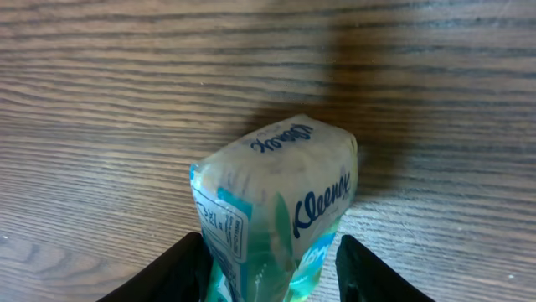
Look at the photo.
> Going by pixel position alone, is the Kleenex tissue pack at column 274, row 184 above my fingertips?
Yes.
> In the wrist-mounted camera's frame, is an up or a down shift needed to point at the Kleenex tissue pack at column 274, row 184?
Up.
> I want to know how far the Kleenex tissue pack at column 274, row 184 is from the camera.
0.068 m.
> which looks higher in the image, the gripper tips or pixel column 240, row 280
The gripper tips.
